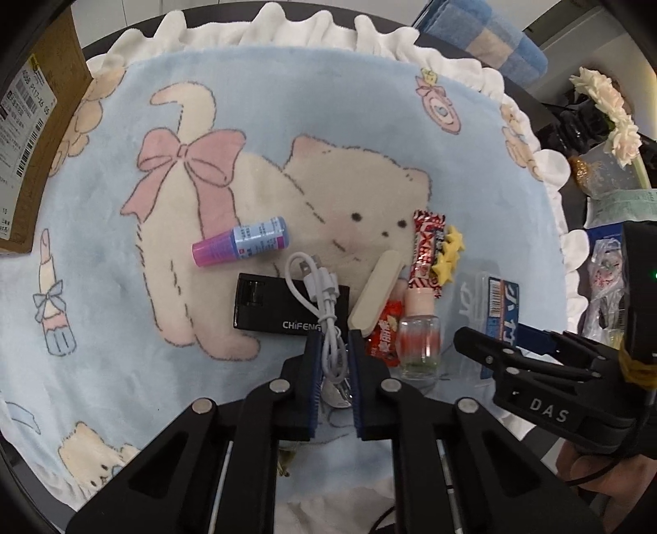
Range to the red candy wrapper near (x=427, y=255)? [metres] 0.174 m
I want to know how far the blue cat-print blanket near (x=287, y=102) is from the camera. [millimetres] 168 mm
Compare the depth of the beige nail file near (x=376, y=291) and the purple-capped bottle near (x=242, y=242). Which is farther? The beige nail file
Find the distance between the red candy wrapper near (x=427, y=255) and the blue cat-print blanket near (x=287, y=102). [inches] 6.4 in
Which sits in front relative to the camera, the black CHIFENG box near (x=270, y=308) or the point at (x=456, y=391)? The black CHIFENG box near (x=270, y=308)
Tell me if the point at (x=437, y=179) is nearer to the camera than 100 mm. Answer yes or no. No
